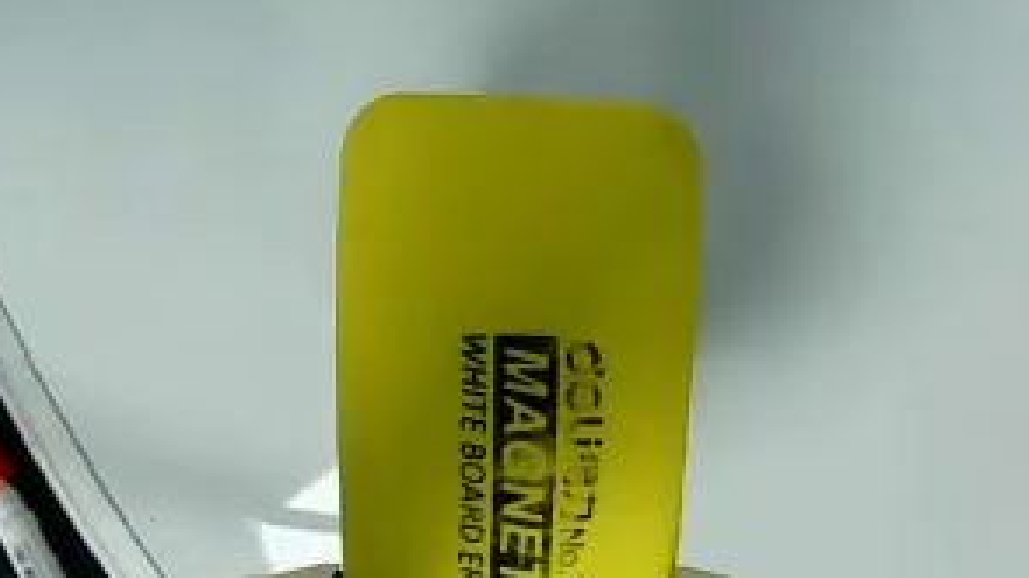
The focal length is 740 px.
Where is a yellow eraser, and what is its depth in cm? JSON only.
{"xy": [523, 232], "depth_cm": 9.1}
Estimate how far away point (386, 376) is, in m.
0.087
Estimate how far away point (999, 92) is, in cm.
18.5
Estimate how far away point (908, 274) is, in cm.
18.5
